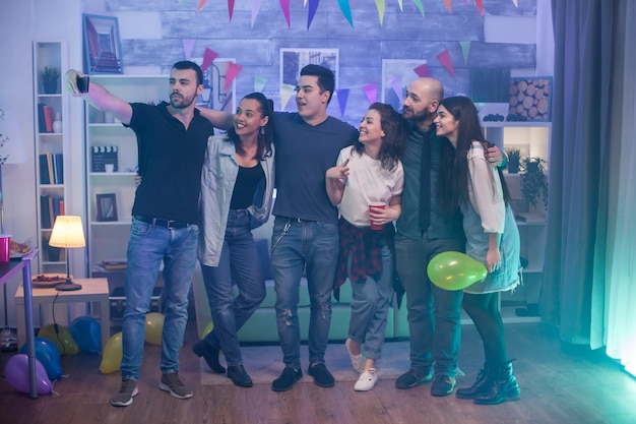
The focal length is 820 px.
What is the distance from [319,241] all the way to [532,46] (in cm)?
320

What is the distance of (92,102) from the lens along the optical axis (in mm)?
3613

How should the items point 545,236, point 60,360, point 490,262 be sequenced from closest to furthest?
point 490,262, point 60,360, point 545,236

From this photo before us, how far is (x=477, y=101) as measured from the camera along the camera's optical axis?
19.7 ft

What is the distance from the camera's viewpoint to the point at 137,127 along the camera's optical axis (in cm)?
381

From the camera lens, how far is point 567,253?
4895mm

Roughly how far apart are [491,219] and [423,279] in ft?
1.63

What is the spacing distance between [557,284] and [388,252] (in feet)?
5.40

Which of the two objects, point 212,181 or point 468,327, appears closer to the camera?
point 212,181

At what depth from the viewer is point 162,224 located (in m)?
3.79

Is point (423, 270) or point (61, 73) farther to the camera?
point (61, 73)

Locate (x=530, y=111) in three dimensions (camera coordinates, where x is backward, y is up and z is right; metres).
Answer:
(-5.79, 0.71, 1.51)

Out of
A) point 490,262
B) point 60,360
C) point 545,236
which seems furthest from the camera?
point 545,236

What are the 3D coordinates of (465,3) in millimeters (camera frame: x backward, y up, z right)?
(-6023, 1535, 1090)

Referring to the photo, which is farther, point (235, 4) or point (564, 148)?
point (235, 4)

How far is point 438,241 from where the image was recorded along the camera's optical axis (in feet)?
13.0

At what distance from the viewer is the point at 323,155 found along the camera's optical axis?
3.99m

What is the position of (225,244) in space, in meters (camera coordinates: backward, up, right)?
(-4.04, -0.16, -0.46)

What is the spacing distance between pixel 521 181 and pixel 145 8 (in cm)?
300

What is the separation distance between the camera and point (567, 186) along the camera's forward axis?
5004mm

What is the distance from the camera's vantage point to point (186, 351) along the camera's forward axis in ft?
16.1

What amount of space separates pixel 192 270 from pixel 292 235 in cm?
51

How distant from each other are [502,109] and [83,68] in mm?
3002
